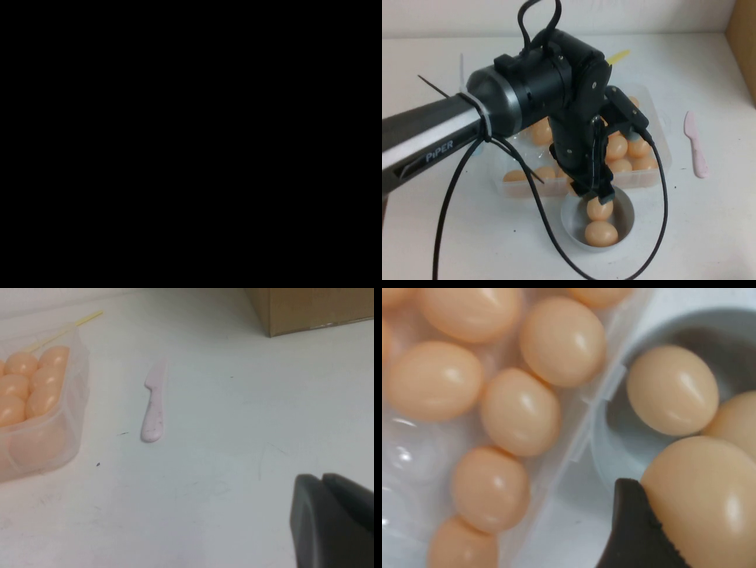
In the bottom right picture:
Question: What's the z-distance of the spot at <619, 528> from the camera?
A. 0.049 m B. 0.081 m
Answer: B.

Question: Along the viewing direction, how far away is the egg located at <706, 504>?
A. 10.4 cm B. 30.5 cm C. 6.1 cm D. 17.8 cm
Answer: A.

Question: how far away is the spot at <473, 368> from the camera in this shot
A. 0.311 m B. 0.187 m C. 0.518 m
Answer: B.

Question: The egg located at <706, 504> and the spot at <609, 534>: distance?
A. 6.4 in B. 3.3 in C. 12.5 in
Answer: A.

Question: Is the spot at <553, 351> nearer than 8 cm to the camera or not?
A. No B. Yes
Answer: A.

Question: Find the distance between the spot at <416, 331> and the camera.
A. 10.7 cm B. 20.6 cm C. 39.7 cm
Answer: B.

